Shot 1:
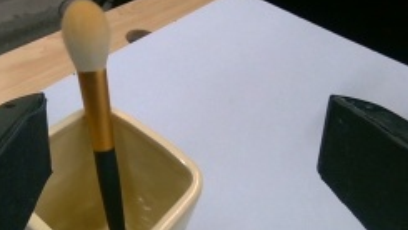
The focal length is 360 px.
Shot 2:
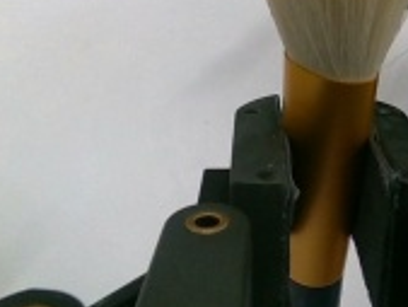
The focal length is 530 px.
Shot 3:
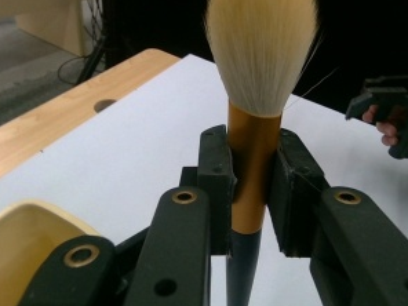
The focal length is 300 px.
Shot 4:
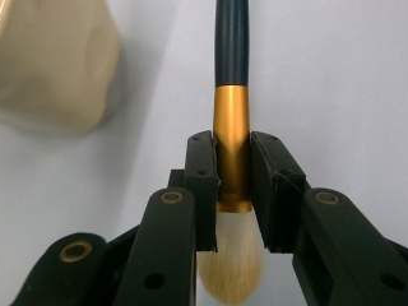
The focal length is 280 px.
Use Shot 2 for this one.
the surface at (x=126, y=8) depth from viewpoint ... 44.8 cm
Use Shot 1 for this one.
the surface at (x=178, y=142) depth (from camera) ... 35.8 cm
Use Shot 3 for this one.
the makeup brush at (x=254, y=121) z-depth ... 8.6 cm
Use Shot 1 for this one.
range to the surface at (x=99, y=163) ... 20.0 cm
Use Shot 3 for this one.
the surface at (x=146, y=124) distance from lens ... 47.2 cm
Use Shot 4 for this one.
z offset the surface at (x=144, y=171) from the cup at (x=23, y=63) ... 9.6 cm
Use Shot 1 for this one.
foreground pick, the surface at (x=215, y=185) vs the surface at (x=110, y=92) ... the surface at (x=215, y=185)
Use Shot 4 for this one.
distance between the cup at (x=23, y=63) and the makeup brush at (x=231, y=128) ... 7.3 cm
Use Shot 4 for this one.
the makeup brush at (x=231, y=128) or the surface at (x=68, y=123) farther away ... the surface at (x=68, y=123)
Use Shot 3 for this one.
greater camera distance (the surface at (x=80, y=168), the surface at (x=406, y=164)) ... the surface at (x=406, y=164)
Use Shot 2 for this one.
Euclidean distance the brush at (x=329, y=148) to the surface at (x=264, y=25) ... 39.9 cm
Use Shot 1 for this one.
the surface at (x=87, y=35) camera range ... 17.2 cm
